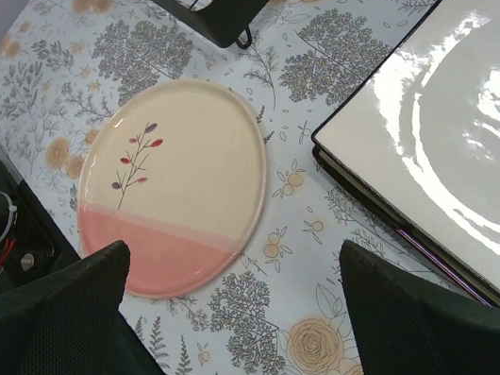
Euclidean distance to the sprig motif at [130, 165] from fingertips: 25.8cm
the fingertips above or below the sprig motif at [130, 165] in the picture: below
